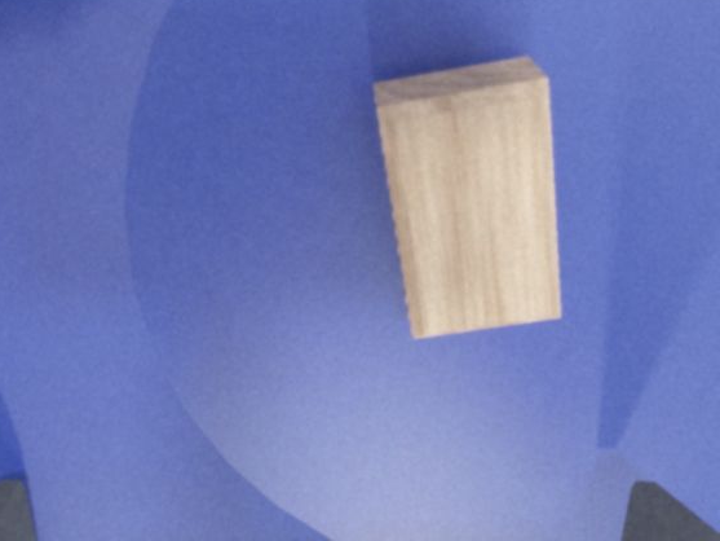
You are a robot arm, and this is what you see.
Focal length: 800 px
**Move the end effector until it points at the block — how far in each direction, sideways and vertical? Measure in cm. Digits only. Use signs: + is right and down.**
1.6, -5.2

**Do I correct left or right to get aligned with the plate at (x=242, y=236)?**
left

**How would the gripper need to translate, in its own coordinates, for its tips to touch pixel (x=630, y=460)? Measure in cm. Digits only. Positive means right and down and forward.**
4.6, -0.4, 1.0

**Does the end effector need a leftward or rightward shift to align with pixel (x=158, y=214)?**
left

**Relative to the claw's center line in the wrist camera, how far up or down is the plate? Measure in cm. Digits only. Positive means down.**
-4.1

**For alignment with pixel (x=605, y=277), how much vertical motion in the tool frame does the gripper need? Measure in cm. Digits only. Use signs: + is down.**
-3.6

